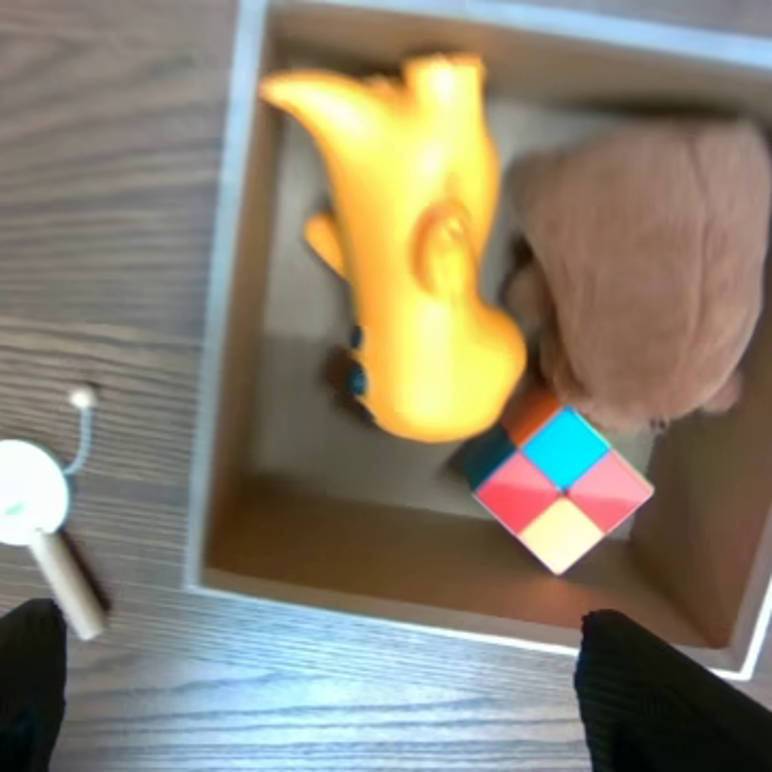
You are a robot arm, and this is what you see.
I'm about to grab the brown plush toy at (642, 206). How wide is it in mm? Leave out the unit.
85
Please compute the straight-line distance between the brown plush toy at (642, 206) and the yellow toy at (399, 131). I need it in mm. Leave out the unit.
80
Which one's further back, the brown plush toy at (642, 206) or the multicoloured cube at (556, 483)?
multicoloured cube
